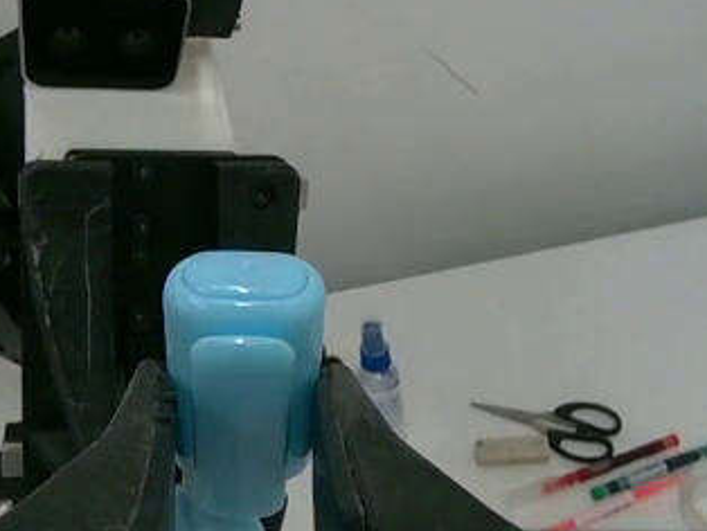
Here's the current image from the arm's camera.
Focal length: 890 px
Question: Calculate the distance from the surface at x=597, y=406 to the surface at x=111, y=298. Answer in a sentence.
Answer: The segment joining the surface at x=597, y=406 and the surface at x=111, y=298 has a length of 581 millimeters.

Question: For this image, determine the depth of the surface at x=111, y=298. Answer in a sentence.
Answer: The distance between the lens and the surface at x=111, y=298 is 215 millimeters.

Question: How far off is the surface at x=597, y=406 from whoever took this picture? Answer in a sentence.
Answer: The photo places the surface at x=597, y=406 at a depth of 728 millimeters.

